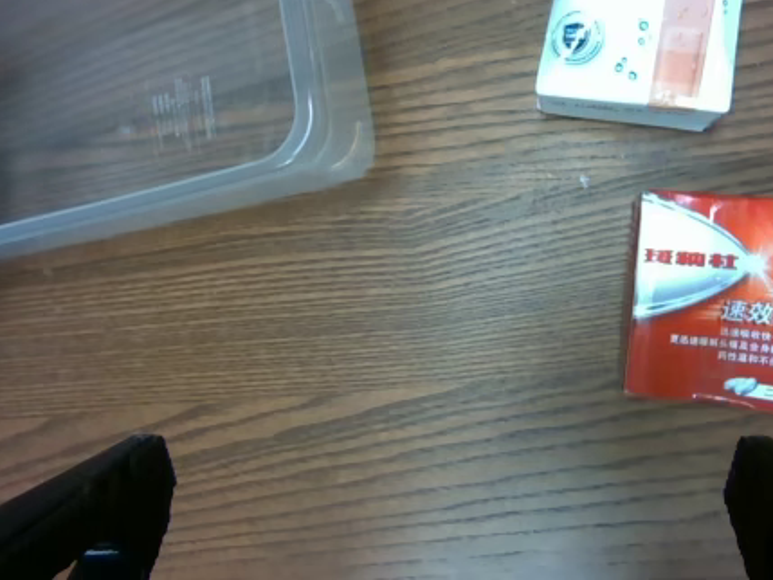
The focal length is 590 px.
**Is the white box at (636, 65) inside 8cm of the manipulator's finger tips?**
No.

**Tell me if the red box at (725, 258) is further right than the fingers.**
Yes.

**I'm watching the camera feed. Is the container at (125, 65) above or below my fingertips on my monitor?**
Above.

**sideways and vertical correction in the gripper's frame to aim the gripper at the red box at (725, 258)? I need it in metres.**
0.114m to the right, 0.029m down.

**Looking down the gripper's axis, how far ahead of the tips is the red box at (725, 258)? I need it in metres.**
0.143m.

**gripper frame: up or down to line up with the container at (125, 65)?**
Up.

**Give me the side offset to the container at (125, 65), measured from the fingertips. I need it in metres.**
0.187m to the left.

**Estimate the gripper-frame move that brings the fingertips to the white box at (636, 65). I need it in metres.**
0.079m to the right, 0.042m up, 0.177m forward.

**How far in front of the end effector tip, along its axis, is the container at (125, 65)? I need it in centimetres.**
28.2cm.

